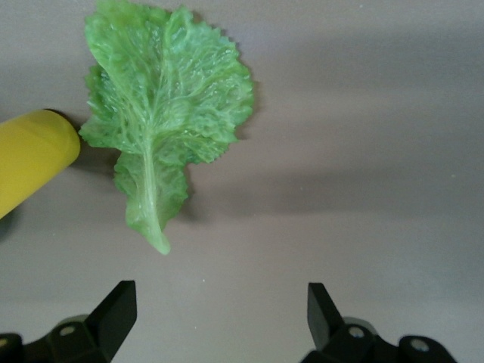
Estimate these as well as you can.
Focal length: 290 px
### From the camera's view, which side of the bottle at (39, 141) should you push, right or left, to slide it away from the lettuce at (169, 83)?
right

### Asked to hand over the right-hand one of the two as seen in the picture, which would you give, the bottle at (39, 141) or the lettuce at (169, 83)?
the lettuce

### Rotating the picture 90 degrees counterclockwise, which would sit farther left, the lettuce at (169, 83) or the bottle at (39, 141)?
the lettuce

### Scanning this photo from top to bottom, which of the bottle at (39, 141) or the lettuce at (169, 83) do you reach last?
the bottle

